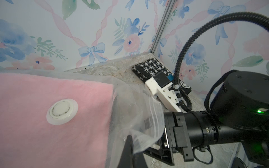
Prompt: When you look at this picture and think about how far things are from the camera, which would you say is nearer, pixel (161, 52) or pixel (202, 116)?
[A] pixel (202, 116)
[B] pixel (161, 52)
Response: A

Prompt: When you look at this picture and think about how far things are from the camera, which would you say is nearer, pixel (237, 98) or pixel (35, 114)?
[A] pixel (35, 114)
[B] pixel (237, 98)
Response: B

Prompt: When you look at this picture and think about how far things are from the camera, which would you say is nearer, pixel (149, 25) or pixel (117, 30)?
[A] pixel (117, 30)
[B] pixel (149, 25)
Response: A

